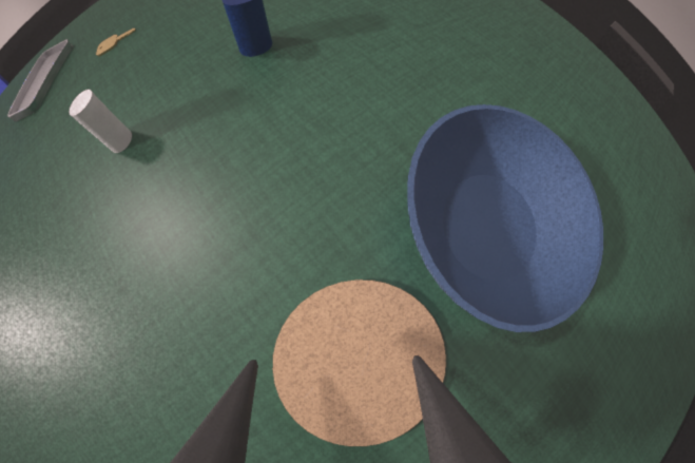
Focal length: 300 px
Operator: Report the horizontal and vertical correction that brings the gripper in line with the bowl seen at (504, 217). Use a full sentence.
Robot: The horizontal and vertical correction to target the bowl is 10.4cm to the right and 2.6cm up.
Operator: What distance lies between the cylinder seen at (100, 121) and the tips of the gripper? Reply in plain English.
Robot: Straight-line range from the fingertips to the cylinder seen at (100, 121): 20.8cm.
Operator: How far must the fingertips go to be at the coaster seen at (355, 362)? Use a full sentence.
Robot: The distance separating the coaster from the fingertips is 3.7cm.
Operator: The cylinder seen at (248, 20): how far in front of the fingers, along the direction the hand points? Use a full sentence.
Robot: The gripper's remaining advance to be level with the cylinder seen at (248, 20) is 15.8cm.
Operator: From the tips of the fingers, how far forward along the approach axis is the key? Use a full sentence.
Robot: Looking down the gripper's axis, the fingertips are behind the key by 24.1cm.
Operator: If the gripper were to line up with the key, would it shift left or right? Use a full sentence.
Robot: Compared with the jaws, the key is off to the left.
